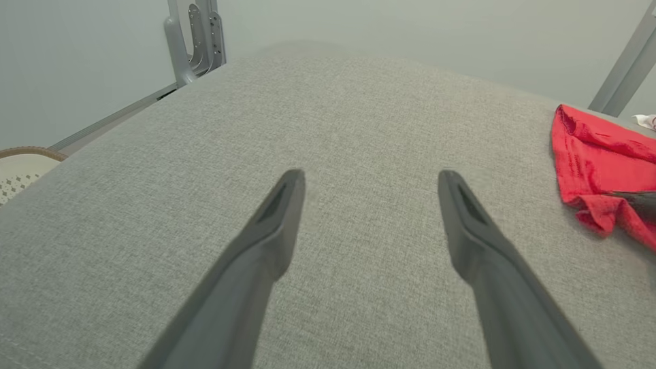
Pixel (64, 79) is more remote from the camera than pixel (365, 111) by 275 mm.
Checking the garment located at (606, 160) against pixel (294, 324), the farther from the camera turns out to be the garment located at (606, 160).
Pixel (549, 213) is at a depth of 247 mm.
The z-distance from the camera to pixel (546, 200) is 257 mm.
Depth comparison of pixel (116, 31) and pixel (290, 353): the farther is pixel (116, 31).
The distance of the garment located at (606, 160) from pixel (294, 324) is about 320 mm.
